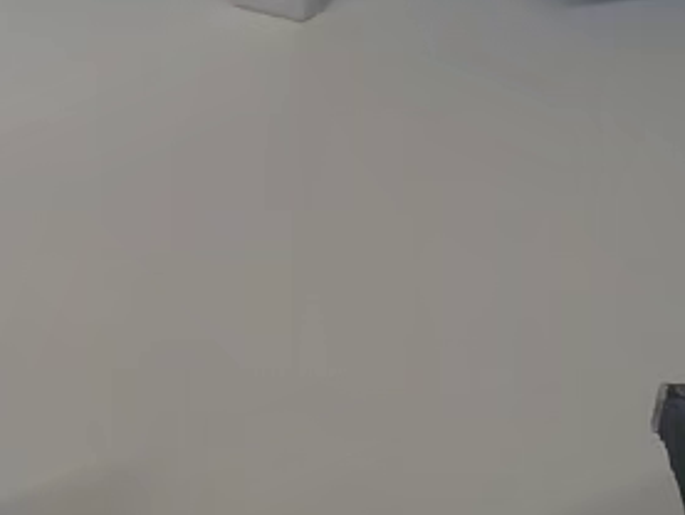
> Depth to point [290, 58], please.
It's roughly 21.4 cm from the lens.
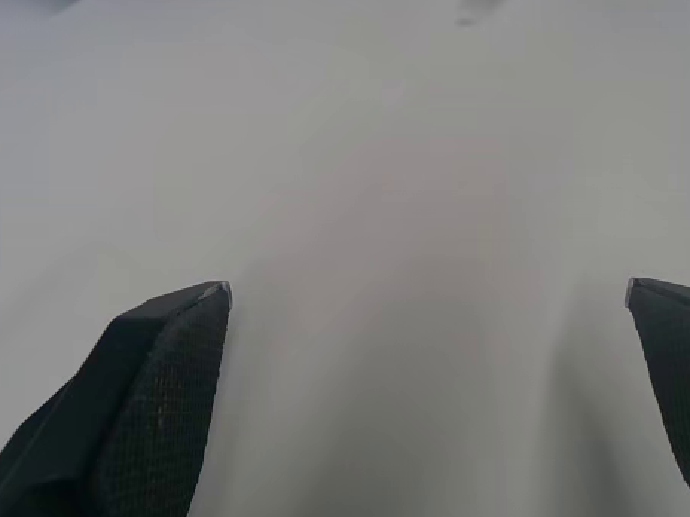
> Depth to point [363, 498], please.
It's roughly 10.9 cm from the lens.
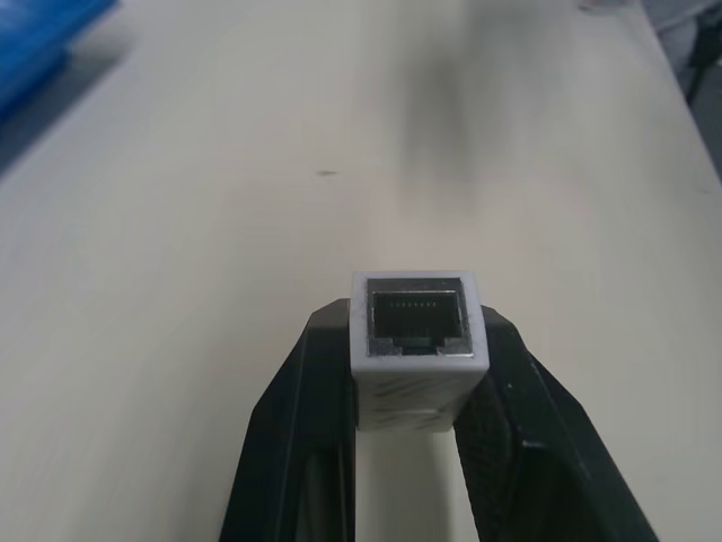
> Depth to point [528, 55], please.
It's roughly 23.2 cm from the lens.
